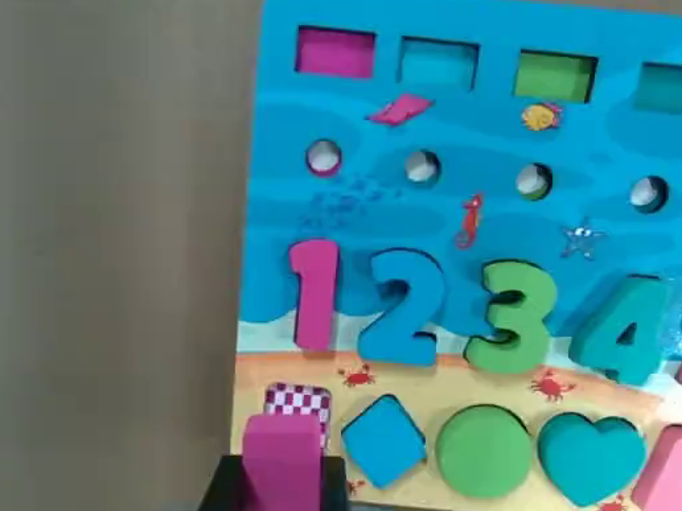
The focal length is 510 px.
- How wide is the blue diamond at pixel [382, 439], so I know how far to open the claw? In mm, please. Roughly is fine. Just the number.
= 26
